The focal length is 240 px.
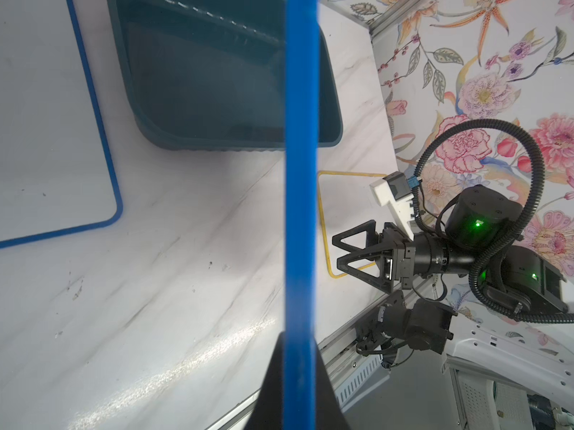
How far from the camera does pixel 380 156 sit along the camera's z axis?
66.7 cm

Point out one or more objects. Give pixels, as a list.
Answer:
- whiteboard [300, 167]

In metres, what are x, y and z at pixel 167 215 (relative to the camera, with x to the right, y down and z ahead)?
(-0.155, 0.001, 0.323)

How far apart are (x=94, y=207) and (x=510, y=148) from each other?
83.8 centimetres

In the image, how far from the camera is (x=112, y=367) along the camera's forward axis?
0.275 m

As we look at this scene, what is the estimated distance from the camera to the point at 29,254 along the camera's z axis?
24.8cm

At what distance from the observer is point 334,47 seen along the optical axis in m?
0.596

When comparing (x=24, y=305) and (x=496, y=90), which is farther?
(x=496, y=90)

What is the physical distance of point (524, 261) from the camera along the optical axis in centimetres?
30.7

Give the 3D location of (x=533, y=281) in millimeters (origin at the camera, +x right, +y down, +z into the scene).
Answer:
(315, 79, 292)

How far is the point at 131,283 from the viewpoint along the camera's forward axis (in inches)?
11.54

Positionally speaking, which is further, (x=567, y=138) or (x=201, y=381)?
(x=567, y=138)

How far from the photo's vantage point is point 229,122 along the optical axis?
390 mm

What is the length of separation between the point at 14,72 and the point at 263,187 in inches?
11.81

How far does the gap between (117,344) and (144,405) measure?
0.074 m

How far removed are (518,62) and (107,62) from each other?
2.686 ft

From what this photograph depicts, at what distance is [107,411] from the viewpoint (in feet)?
0.882
